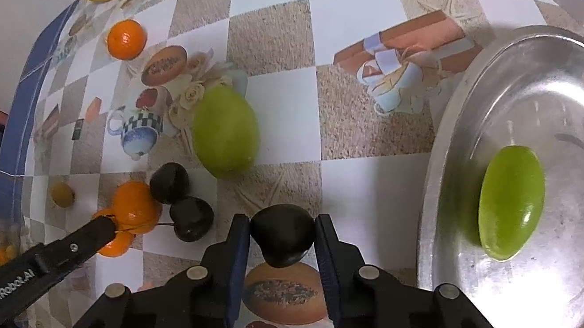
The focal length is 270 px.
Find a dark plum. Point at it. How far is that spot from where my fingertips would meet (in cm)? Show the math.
Where the fingertips would meet: pixel (281, 227), depth ≈ 12.9 cm
Dark plum: pixel (282, 239), depth ≈ 11.5 cm
Ahead = object depth - fingertip depth = 11.5 - 12.9 = -1.4 cm
Right of the fingertips ≈ 0.0 cm
Down from the fingertips ≈ 0.2 cm
Total distance = sqrt(ahead^2 + right^2 + down^2) = sqrt((-1.4)^2 + 0.0^2 + 0.2^2) = 1.4 cm
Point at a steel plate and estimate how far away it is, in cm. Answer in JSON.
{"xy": [448, 158], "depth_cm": 10.2}
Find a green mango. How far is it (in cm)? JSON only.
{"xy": [509, 208], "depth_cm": 8.7}
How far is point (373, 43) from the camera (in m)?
0.16
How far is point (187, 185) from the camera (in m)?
0.17
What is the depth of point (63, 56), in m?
0.32
